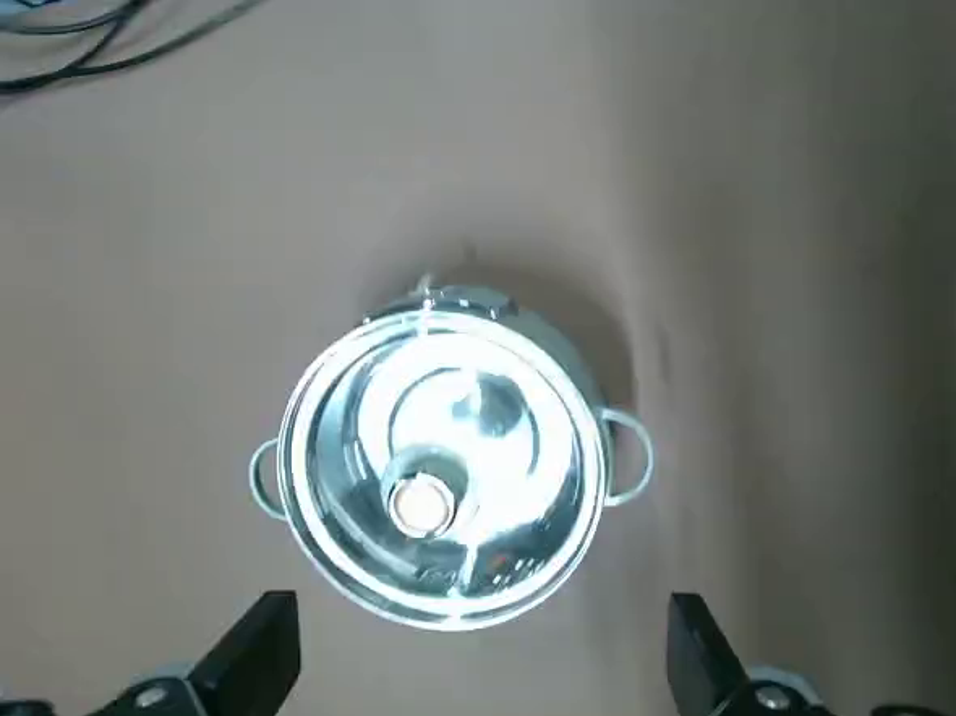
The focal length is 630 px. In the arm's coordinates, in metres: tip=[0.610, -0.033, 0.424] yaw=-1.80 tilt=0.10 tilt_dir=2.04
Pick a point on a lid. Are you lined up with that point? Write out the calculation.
Lid: at (441, 470)
Going straight down, the gripper lands at: (550, 386)
Error right in the image ≈ -0.070 m
Error up in the image ≈ -0.049 m
Image right, in the arm's axes = (cos(yaw), sin(yaw)) = (cos(-1.80), sin(-1.80)) = (-0.227, -0.974)
Image up, in the arm's axes = (-sin(yaw), cos(yaw)) = (0.974, -0.227)
Move = error right × image right + error up × image up = -0.070 × (-0.227, -0.974) + (-0.049) × (0.974, -0.227) = (-0.032, 0.079) m
Goal = tip + move = (0.610, -0.033) + (-0.032, 0.079) = (0.578, 0.046) m
Distance to move = √((-0.032)² + 0.079²) = 0.085 m
Lined up (within 0.02 m)? 0.085 ≥ 0.02, so no
